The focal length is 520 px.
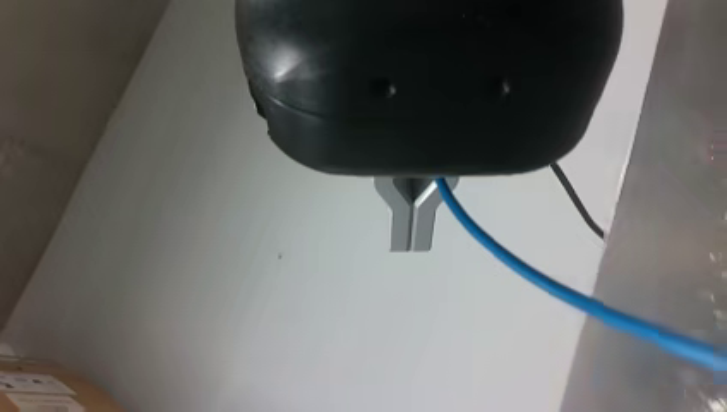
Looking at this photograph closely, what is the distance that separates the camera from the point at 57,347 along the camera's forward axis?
1.699m

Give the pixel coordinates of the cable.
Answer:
[549, 287]

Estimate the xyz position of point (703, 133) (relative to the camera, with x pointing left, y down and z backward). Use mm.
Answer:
(-176, -47, -275)

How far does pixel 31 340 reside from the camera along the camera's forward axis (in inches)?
70.85

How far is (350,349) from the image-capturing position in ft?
3.732

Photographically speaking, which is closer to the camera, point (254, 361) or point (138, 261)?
point (254, 361)

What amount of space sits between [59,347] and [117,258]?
0.338 meters

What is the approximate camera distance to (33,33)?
187.3 cm

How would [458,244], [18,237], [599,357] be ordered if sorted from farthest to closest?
[18,237] → [458,244] → [599,357]

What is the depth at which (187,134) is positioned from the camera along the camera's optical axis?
5.920ft

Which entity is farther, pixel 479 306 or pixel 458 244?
pixel 458 244

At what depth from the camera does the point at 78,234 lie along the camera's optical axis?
192.3cm

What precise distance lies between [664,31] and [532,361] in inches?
28.71

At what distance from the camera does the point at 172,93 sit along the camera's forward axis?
1970mm

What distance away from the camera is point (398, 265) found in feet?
3.779

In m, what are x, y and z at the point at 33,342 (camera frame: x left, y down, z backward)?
(1.151, 0.411, -1.788)

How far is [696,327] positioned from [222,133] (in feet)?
5.337

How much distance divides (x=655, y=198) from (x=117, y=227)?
6.028 feet
